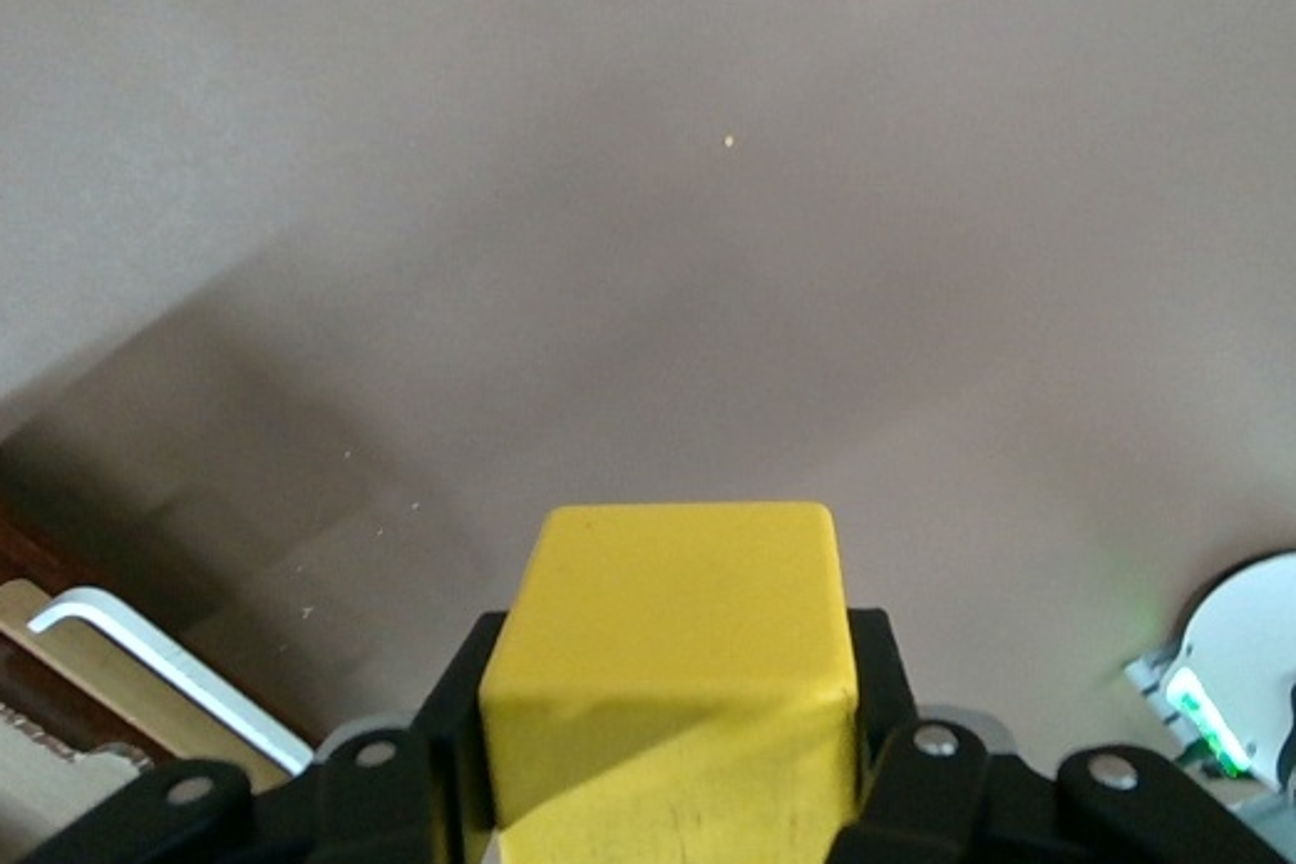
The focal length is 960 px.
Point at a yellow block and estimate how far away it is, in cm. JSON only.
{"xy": [671, 676], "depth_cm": 12.7}
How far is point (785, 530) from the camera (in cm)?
16.2
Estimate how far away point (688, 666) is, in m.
0.13
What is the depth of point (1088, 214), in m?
0.56
